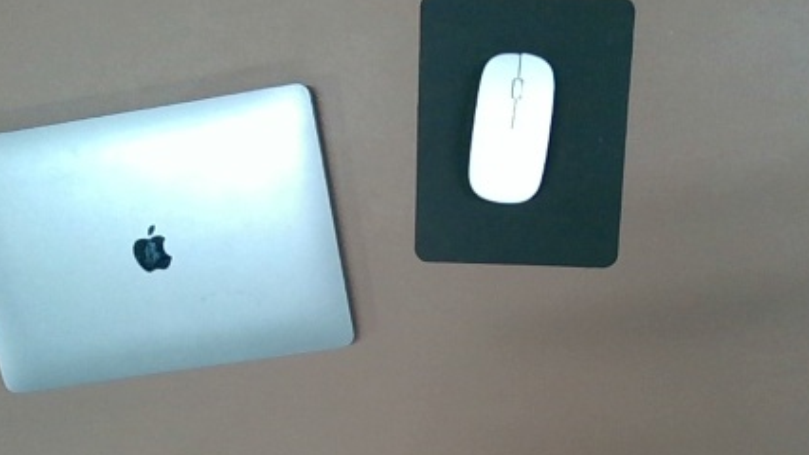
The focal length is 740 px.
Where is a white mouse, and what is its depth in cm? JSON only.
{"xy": [512, 118], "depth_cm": 55.4}
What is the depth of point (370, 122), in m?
0.580
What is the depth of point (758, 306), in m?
0.605
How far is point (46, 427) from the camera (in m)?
0.636
